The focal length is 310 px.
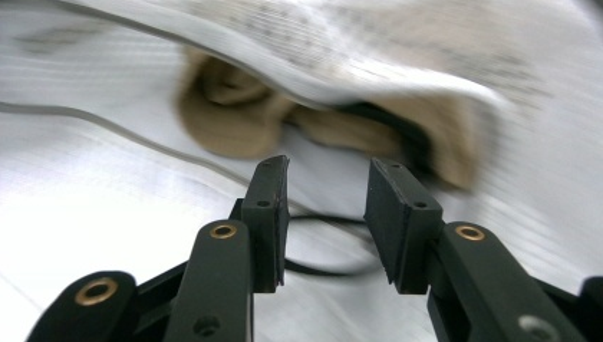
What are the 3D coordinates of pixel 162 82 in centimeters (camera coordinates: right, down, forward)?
(-9.8, -6.3, 22.1)

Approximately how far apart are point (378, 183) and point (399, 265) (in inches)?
1.09

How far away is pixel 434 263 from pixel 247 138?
0.478 feet

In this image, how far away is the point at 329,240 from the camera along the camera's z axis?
182 mm

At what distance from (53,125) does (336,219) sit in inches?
7.46

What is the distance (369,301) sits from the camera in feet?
0.55

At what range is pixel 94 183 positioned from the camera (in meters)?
0.18

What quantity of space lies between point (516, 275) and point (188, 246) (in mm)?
154

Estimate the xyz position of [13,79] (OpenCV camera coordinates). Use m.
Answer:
(-0.193, -0.061, 0.208)

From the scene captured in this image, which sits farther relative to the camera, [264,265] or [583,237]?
[583,237]

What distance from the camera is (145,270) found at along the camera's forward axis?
161 millimetres

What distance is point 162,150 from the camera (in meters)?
0.20

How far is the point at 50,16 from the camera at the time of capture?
215 mm

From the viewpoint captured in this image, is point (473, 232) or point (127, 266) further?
point (127, 266)

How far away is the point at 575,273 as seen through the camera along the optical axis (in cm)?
18.7

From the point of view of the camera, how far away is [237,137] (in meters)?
0.20

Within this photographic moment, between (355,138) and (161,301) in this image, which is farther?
(355,138)
